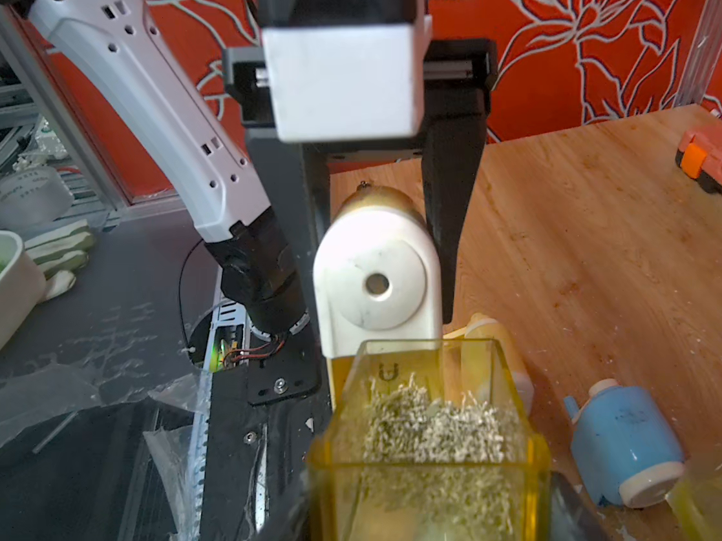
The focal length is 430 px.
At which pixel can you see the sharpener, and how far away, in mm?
(378,275), 153 mm

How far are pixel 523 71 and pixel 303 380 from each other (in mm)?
589

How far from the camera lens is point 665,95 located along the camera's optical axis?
2.487 ft

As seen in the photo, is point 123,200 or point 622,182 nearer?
point 622,182

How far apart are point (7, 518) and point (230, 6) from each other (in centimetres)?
56.3

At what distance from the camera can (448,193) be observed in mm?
162

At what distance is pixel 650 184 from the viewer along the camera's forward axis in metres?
0.58

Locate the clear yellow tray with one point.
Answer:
[428,478]

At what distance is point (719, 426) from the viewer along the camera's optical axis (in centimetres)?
35.3

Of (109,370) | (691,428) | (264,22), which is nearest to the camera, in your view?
(264,22)

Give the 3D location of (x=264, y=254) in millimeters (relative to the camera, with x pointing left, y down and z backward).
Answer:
(85, -15, -418)

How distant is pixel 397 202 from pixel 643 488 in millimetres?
264

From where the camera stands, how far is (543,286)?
1.623ft

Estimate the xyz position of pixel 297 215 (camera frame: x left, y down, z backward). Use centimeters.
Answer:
(2.3, -2.0, -17.0)

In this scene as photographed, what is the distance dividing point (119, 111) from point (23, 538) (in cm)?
33.6

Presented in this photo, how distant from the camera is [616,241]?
0.52 m

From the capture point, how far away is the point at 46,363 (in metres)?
0.54

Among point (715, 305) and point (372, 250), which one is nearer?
point (372, 250)

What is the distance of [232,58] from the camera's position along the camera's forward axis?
16.1 cm
